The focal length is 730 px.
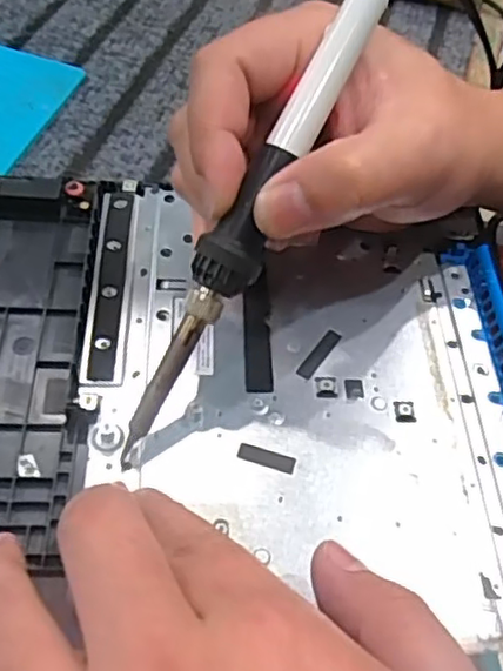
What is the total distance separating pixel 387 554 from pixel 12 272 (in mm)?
175

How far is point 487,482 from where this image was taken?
257 millimetres

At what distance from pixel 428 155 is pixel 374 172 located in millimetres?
24

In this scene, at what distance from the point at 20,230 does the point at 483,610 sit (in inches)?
8.76

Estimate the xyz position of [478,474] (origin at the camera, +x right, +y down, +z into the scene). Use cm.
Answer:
(8.0, 4.8, 25.8)

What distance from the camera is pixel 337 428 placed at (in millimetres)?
263

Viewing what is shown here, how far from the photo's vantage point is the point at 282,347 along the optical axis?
11.07 inches

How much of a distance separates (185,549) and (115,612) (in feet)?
0.124

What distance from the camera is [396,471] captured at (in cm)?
25.5

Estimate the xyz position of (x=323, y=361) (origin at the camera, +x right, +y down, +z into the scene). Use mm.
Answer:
(28, 9, 279)

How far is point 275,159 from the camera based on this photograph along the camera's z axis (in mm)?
235

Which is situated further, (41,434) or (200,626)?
(41,434)

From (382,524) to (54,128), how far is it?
236 mm

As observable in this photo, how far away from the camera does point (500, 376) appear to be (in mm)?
281

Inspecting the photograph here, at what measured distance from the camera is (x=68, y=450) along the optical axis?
0.250 metres

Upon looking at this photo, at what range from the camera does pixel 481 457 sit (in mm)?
262

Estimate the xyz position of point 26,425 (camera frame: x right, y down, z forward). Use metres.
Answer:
(-0.075, 0.029, 0.254)

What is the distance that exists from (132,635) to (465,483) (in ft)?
0.463

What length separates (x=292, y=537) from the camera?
0.239 metres
